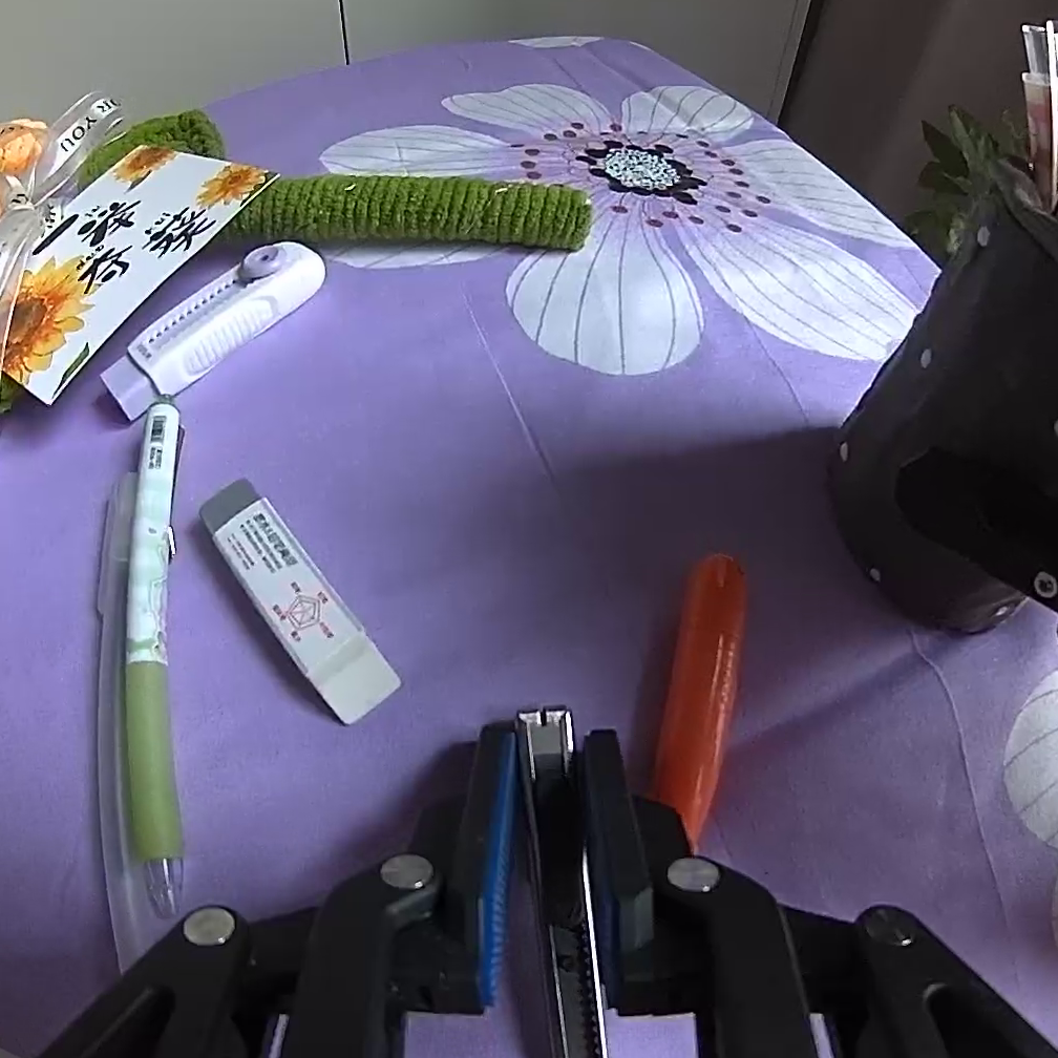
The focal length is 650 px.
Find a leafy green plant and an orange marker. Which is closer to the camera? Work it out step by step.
Leafy green plant: pixel (955, 178), depth ≈ 36.0 cm
Orange marker: pixel (716, 599), depth ≈ 13.3 cm
Depths: 13.3 < 36.0
Closer to the camera: orange marker
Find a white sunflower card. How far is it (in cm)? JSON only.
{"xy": [144, 216], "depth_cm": 16.3}
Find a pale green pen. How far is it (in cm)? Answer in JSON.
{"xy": [150, 775], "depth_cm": 11.0}
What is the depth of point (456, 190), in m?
0.181
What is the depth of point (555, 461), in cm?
15.9
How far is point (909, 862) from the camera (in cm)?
11.9
